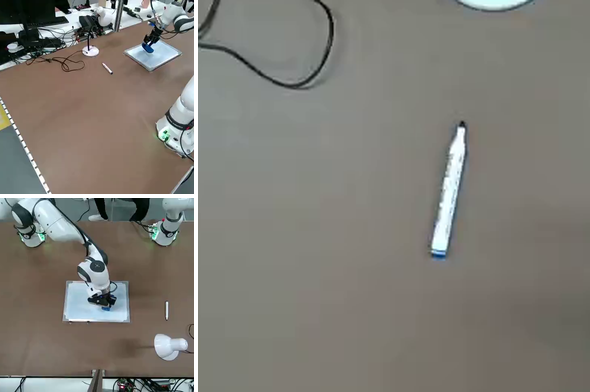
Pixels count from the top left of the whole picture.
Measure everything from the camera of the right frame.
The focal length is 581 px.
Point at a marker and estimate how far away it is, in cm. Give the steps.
Location: (449, 187)
Endpoints: (437, 259), (464, 123)
Span in the image = sqrt((464 - 437)^2 + (259 - 123)^2) = 139 px
True span ≈ 13.7 cm
Distance = focal length * true span / span in the image = 581 * 13.7 / 139 = 57.3 cm
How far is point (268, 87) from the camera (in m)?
0.56
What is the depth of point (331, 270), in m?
0.59
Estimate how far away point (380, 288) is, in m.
0.59
